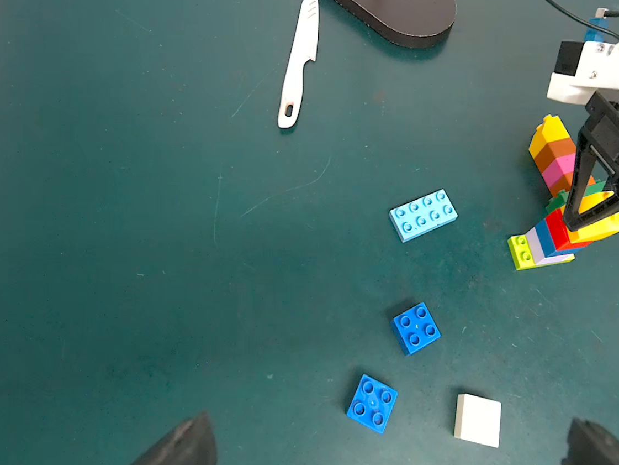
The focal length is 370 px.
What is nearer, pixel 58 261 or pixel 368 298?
pixel 368 298

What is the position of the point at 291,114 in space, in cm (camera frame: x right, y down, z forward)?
(-1.4, -12.0, 41.7)

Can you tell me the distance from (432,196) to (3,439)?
0.383 m

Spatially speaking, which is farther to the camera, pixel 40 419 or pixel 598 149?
pixel 40 419

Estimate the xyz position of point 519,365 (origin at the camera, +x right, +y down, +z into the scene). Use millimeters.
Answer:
(191, 114, 304)

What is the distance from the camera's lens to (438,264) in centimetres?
34.4

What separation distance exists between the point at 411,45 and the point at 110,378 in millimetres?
441

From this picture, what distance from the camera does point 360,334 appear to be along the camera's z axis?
0.327m

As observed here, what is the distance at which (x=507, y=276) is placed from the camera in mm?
334

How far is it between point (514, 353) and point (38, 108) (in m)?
0.510

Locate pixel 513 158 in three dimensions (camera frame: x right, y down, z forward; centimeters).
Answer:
(23.1, -7.9, 38.2)

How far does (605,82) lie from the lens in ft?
0.775

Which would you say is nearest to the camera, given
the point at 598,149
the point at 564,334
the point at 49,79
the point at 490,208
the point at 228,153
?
the point at 598,149

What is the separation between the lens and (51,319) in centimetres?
35.2

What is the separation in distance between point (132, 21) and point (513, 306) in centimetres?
50.5

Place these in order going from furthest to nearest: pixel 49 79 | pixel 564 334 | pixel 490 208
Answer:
pixel 49 79, pixel 490 208, pixel 564 334

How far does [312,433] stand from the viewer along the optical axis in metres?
0.301

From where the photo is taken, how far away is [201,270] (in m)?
0.358

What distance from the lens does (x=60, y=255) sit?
0.372m

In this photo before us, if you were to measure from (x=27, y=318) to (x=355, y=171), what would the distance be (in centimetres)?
29.7

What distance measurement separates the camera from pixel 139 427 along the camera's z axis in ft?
1.033

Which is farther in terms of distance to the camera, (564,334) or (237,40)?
(237,40)

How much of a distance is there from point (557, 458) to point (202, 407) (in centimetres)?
29.5
